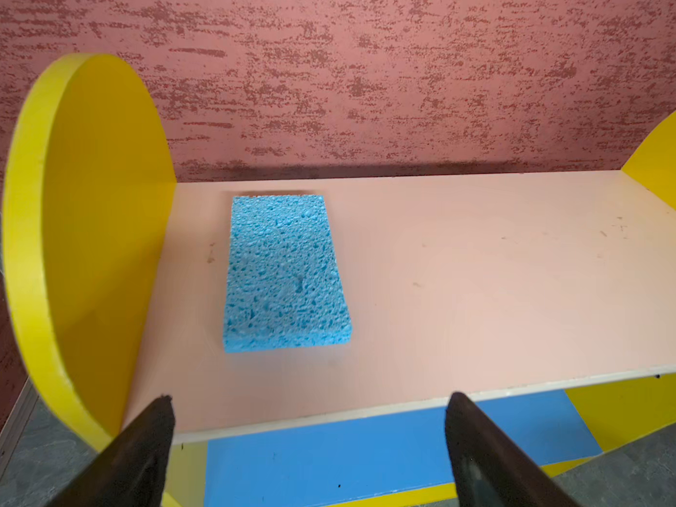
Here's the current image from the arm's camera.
Operator: Would you say the light blue sponge is less than 200 millimeters from the gripper's fingertips? Write 1 for yes and 0 for no.
Robot: 1
